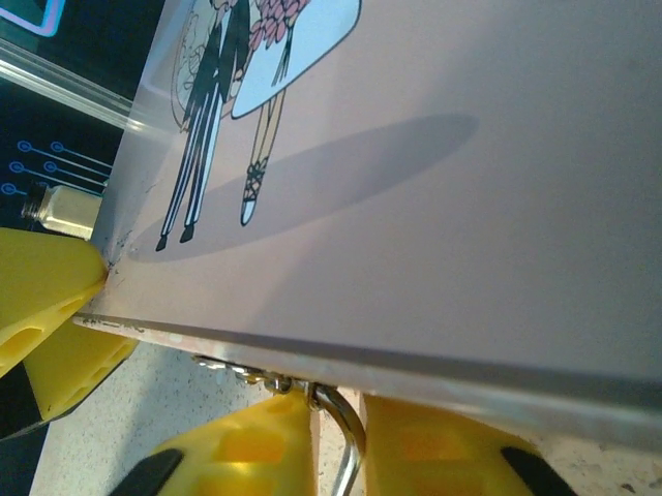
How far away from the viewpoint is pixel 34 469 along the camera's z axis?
1.886 ft

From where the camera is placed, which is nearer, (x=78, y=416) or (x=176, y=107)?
(x=176, y=107)

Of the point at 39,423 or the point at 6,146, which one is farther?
the point at 6,146

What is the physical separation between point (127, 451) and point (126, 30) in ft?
1.800

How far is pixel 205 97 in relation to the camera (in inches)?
3.73

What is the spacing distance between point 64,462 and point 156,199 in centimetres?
46.6

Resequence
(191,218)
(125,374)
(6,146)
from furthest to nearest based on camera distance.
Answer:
(6,146)
(125,374)
(191,218)

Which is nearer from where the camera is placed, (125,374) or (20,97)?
(125,374)

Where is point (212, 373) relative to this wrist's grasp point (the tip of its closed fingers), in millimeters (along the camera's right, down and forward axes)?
(-70, 35, 138)

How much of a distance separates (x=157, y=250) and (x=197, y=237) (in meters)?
0.021

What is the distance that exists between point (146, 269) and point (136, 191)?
3.8 cm

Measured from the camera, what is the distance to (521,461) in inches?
2.32

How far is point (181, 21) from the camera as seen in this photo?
14.2 centimetres

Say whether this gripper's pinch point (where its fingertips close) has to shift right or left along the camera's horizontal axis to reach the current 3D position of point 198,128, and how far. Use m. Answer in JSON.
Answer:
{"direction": "left", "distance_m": 0.032}

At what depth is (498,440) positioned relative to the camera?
64 millimetres

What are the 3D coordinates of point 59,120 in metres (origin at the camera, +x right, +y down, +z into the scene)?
(-0.453, -0.219, 0.664)

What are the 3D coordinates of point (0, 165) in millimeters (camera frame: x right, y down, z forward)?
(-499, -130, 603)

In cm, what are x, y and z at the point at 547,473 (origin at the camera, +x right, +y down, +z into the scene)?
(3.0, 3.1, 5.6)

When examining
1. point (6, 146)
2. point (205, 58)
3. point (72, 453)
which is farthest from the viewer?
point (6, 146)

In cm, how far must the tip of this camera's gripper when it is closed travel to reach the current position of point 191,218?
5.2

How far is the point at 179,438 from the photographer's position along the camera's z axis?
6.7 cm

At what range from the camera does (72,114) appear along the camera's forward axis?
680 mm

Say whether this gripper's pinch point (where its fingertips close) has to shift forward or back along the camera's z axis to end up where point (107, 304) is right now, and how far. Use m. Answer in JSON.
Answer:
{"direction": "forward", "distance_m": 0.021}

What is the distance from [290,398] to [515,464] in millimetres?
42

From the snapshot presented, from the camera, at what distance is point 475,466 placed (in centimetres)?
5.9

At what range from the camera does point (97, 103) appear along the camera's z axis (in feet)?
2.225
